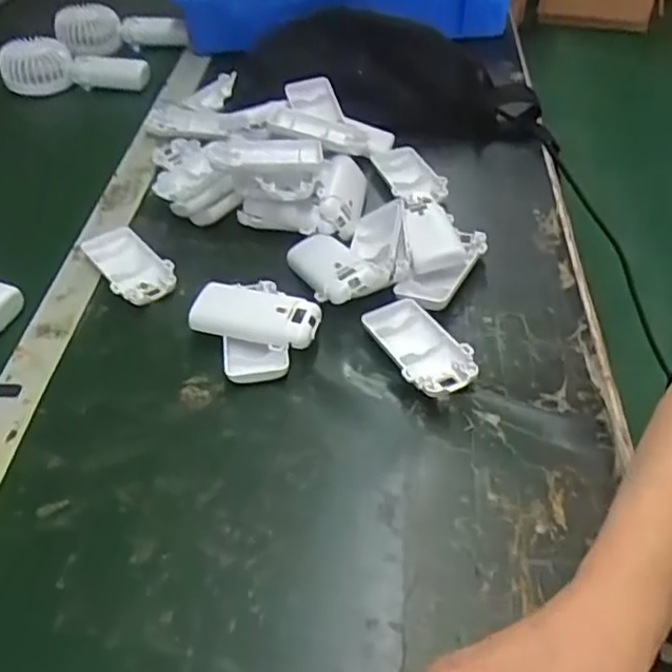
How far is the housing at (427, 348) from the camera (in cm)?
46.4
